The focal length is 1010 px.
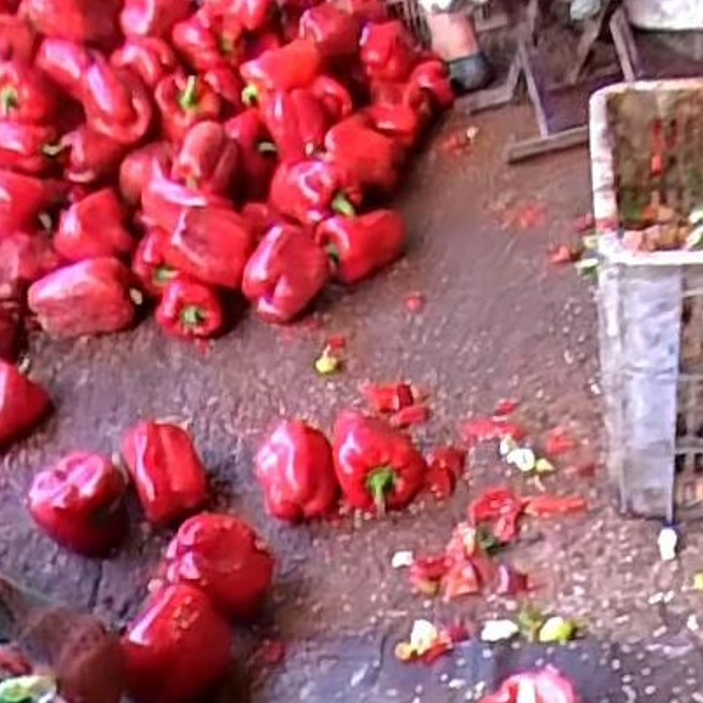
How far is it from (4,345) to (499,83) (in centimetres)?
98.4

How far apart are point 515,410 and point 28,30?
101.6 cm

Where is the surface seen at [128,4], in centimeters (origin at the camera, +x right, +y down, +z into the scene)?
(-35.6, -55.5, 164.0)

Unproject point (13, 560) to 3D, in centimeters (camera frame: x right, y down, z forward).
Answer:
(-34.1, 21.1, 103.4)

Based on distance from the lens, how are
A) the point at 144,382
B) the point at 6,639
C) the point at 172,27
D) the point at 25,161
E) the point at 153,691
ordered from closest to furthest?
the point at 6,639 → the point at 153,691 → the point at 144,382 → the point at 25,161 → the point at 172,27

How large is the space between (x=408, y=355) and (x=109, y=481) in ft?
1.316

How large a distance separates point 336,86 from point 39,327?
2.015 ft

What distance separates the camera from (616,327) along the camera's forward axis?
0.848 meters

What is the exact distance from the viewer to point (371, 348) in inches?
49.12

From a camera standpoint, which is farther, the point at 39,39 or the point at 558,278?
the point at 39,39

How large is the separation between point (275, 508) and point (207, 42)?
94.6 cm

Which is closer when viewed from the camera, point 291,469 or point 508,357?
point 291,469

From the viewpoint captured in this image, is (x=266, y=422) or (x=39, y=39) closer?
(x=266, y=422)

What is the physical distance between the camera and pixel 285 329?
51.14 inches

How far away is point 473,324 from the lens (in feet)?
4.065

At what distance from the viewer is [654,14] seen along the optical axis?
1.537m

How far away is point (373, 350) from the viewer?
4.082ft

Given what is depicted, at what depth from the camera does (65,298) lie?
1.357m

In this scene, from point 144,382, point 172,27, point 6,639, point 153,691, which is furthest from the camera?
point 172,27

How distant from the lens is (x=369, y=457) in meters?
0.976

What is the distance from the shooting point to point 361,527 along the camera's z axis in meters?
0.989

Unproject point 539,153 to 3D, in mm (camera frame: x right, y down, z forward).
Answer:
(296, -313, 1591)

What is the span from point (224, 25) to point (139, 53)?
0.174 metres
